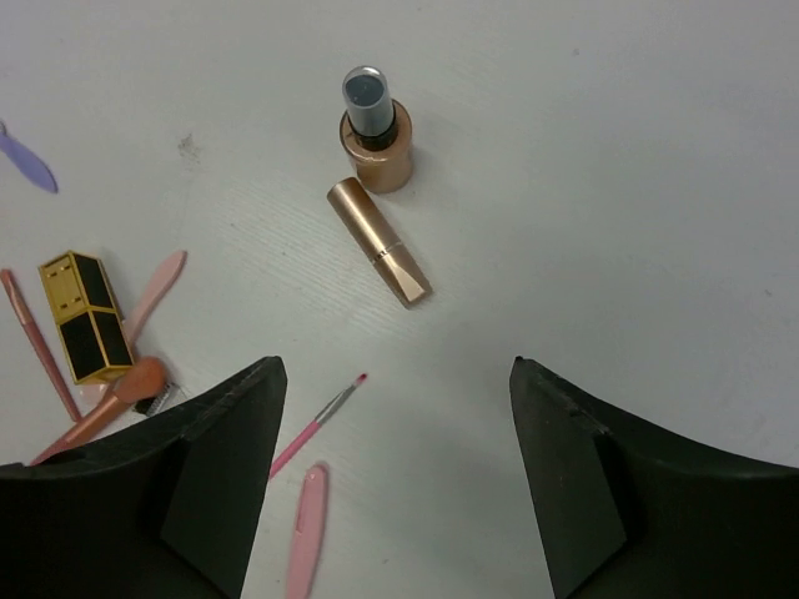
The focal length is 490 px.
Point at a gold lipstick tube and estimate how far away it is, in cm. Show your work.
Pixel: (383, 248)
Endpoints: (338, 184), (420, 299)
Size in the image = sqrt((420 - 338)^2 + (299 - 184)^2) = 141 px
True size: about 7.9 cm
Depth = focal length * true size / size in the image = 490 * 7.9 / 141 = 27.5 cm
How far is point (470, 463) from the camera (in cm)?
27.9
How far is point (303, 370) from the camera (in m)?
0.287
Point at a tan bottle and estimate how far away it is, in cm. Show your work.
Pixel: (376, 130)
Endpoints: (339, 130), (411, 128)
Size in the image = sqrt((411 - 339)^2 + (130 - 128)^2) = 72 px
True size: about 3.5 cm
Depth = focal length * true size / size in the image = 490 * 3.5 / 72 = 23.8 cm
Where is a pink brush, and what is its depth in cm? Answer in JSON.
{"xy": [312, 506], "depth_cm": 28.2}
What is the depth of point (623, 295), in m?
0.281
